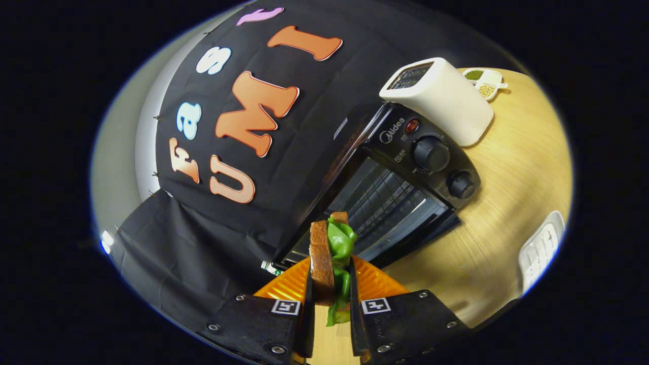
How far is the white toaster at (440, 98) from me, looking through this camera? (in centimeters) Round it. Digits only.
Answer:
15
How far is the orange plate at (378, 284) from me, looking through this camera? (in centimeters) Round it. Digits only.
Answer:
8
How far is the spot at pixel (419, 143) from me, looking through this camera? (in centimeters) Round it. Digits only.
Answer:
13
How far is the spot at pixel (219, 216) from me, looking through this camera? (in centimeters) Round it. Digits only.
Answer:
87
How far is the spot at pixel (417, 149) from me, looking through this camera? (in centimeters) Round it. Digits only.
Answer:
13
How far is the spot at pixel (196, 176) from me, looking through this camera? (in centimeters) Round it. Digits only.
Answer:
71
